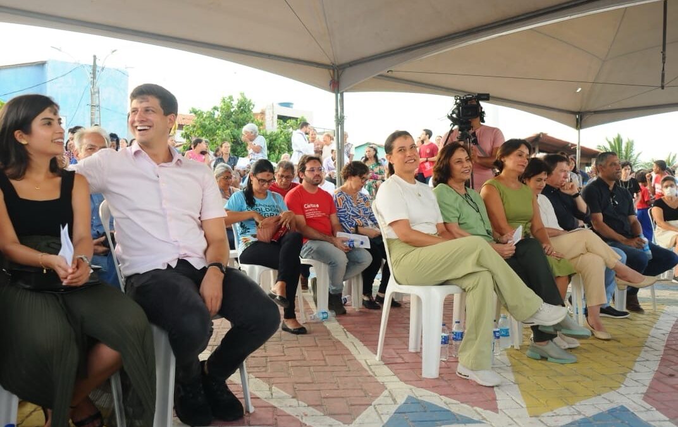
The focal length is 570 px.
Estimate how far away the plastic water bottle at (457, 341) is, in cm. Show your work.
Edges: (459, 320), (454, 356)
Real size ≈ 24.2 cm
Size in pixels = √((459 - 454)² + (356 - 320)²) = 36 px
Depth = focal length × real size / size in pixels = 570 × 24.2 / 36 = 383.2 cm
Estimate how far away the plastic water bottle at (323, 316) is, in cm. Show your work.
Edges: (308, 316), (335, 316)
Real size ≈ 23.5 cm
Size in pixels = 335 - 308 = 27 px
Depth = focal length × real size / size in pixels = 570 × 23.5 / 27 = 496.1 cm
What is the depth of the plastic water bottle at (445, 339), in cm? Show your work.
Edges: (445, 324), (444, 361)
Real size ≈ 24.5 cm
Size in pixels = √((445 - 444)² + (361 - 324)²) = 37 px
Depth = focal length × real size / size in pixels = 570 × 24.5 / 37 = 377.4 cm
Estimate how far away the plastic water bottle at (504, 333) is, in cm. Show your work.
Edges: (501, 313), (504, 349)
Real size ≈ 25.1 cm
Size in pixels = √((504 - 501)² + (349 - 313)²) = 36 px
Depth = focal length × real size / size in pixels = 570 × 25.1 / 36 = 397.4 cm
